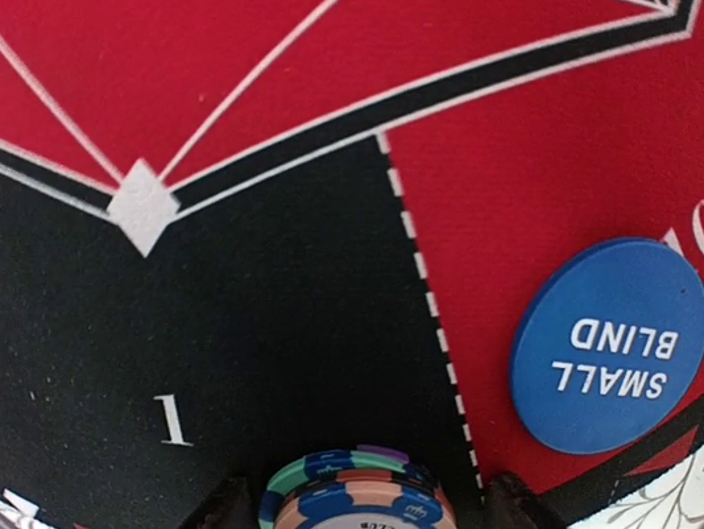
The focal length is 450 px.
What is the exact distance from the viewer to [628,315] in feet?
0.251

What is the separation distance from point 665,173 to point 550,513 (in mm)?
69

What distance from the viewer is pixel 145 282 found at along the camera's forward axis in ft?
0.262

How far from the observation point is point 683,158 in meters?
0.072

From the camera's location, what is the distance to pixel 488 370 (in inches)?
3.26

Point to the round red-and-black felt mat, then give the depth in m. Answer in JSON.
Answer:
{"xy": [270, 285], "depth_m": 0.080}

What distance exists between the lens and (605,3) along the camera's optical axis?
0.065m

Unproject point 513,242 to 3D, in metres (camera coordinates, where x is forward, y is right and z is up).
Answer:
(0.077, 0.029, 0.004)

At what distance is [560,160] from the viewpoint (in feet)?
0.239

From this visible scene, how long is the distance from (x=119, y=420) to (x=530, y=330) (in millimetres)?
89

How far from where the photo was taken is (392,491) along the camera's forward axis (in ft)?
0.247

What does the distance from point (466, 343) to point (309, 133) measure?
4.7 cm

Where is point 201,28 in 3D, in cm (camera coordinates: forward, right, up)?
(6.8, -2.6, 4.1)

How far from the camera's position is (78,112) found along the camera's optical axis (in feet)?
0.236

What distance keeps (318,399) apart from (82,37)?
3.33 inches
